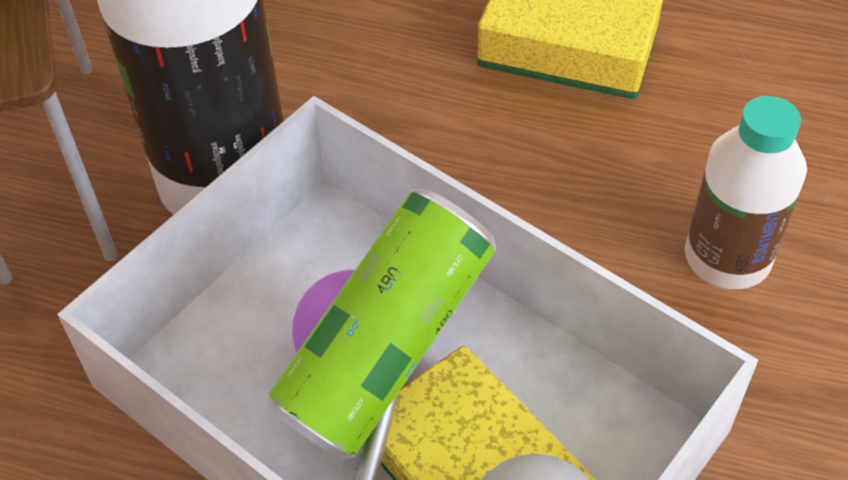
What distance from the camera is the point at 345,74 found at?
0.818m

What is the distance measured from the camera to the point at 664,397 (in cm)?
65.3

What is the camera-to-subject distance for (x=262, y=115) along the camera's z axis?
686mm

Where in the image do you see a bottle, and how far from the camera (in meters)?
(747, 196), 0.634 meters

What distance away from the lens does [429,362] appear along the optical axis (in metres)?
0.670

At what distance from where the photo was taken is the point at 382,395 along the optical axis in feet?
1.861

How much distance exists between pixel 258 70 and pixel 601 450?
28.5 cm

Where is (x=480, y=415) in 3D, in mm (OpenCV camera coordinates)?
(30, 93, 618)

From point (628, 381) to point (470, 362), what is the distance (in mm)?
94

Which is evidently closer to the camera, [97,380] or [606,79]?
[97,380]

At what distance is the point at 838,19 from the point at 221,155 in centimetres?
46.0

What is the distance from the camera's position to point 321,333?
571 mm

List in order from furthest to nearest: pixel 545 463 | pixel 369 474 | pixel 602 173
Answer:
1. pixel 602 173
2. pixel 369 474
3. pixel 545 463

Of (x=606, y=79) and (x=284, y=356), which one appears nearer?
(x=284, y=356)

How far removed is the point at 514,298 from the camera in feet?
2.277

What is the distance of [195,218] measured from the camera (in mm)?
658

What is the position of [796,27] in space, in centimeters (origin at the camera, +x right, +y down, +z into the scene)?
(26.8, -15.3, 83.7)

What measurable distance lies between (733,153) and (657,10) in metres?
0.196
